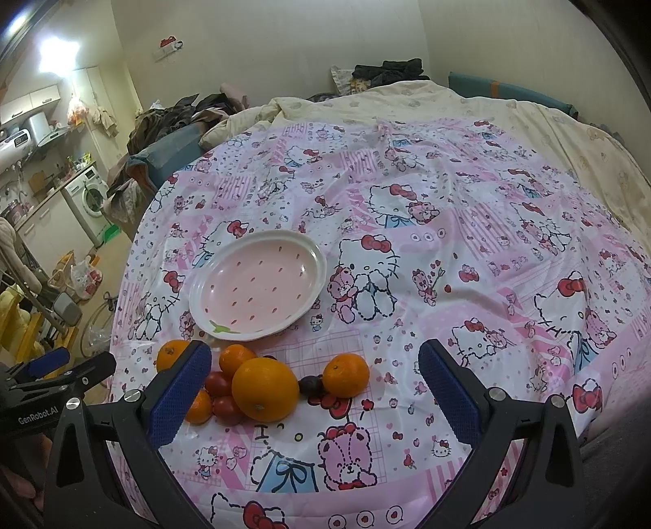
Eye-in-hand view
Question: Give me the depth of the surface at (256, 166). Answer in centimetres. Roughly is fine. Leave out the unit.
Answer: 63

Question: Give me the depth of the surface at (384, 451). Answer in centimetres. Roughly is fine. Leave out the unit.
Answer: 16

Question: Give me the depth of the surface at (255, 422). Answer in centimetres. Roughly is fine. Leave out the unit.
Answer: 21

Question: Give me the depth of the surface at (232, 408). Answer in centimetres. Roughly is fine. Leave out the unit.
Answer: 21

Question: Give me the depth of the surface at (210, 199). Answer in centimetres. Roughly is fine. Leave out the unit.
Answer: 54

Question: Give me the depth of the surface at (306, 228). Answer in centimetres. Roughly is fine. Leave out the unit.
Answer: 43

